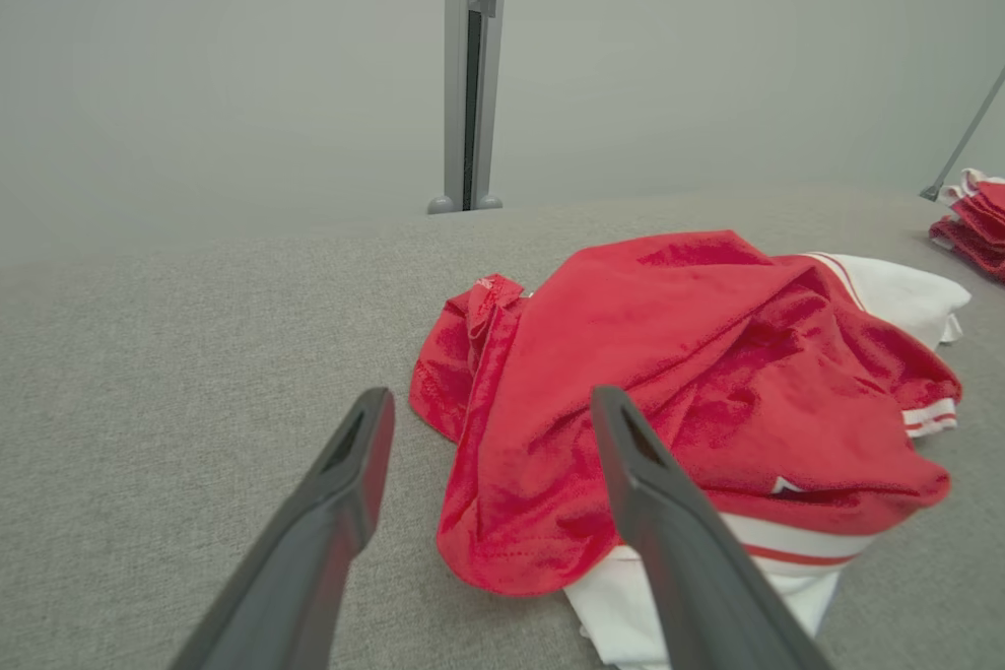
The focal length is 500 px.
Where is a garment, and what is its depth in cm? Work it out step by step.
Pixel: (668, 385)
Endpoints: (426, 422), (950, 488)
Apparent size = sqrt((950 - 426)^2 + (488 - 422)^2) = 528 px
Actual size: about 20.3 cm
Depth = focal length * actual size / apparent size = 500 * 20.3 / 528 = 19.2 cm
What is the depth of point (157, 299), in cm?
30.1
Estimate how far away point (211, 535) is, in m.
0.19
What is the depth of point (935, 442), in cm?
25.2
